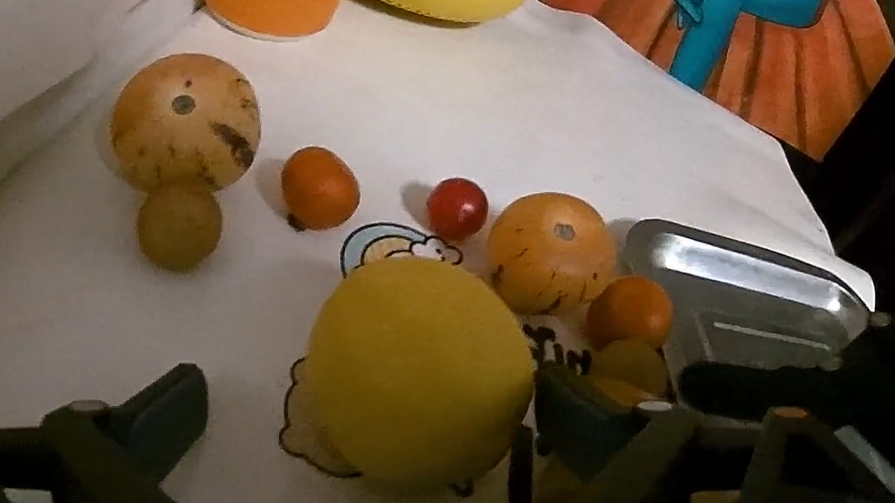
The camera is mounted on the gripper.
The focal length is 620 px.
Query: To give the yellow lemon near (x=419, y=366) more sideways clearance from the tan round fruit near (x=187, y=117), which way should the yellow lemon near (x=419, y=366) be slid in the image, right or left? Return JSON.
Result: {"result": "right"}
Query: If a banner gradually covered the image from the top down, which of the yellow lemon near (x=419, y=366) or the tan round fruit near (x=187, y=117) would be hidden first? Return JSON.
Result: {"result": "the tan round fruit"}
Query: Of the yellow lemon near (x=419, y=366) or the tan round fruit near (x=187, y=117), which one would someone be wrong to call the one on the left in this photo? Return JSON.
Result: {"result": "the yellow lemon"}
Query: If the photo is trimmed a little at a time from the top, which of the tan round fruit near (x=187, y=117) or the yellow lemon near (x=419, y=366) gets cut off first? Return JSON.
Result: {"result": "the tan round fruit"}
